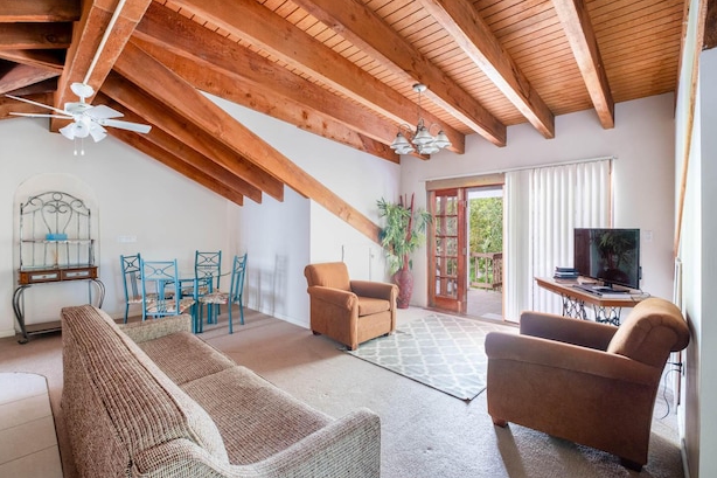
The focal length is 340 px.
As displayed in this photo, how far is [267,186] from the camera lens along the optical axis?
5020mm

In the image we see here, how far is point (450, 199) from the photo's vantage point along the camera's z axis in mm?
5642

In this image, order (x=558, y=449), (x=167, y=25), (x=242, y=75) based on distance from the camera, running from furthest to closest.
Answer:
1. (x=242, y=75)
2. (x=167, y=25)
3. (x=558, y=449)

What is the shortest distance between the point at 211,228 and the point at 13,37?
3909 millimetres

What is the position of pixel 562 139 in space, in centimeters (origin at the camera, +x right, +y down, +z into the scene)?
(259, -126, 437)

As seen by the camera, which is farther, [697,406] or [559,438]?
[559,438]

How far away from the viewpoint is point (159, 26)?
8.18 ft

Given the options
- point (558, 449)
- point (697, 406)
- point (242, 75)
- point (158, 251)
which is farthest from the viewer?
point (158, 251)

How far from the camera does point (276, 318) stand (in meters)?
5.20

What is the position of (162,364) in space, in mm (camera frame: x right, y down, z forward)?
(-1240, 790, 2145)

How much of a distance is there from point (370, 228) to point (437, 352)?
2.35 meters

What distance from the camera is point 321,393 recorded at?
281cm

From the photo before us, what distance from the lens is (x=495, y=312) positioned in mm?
5581

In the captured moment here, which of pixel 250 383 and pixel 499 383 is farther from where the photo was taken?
pixel 499 383

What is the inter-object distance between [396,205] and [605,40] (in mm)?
3498

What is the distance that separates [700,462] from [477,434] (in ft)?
3.69

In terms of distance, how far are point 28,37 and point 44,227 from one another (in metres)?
3.07

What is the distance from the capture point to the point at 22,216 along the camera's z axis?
431 centimetres

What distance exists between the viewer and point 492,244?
312 inches

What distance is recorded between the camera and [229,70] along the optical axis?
9.56 feet

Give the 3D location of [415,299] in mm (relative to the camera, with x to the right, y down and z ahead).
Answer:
(991, 1065, 6022)

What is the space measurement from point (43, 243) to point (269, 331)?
3.24 m

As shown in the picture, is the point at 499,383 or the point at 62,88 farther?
the point at 62,88
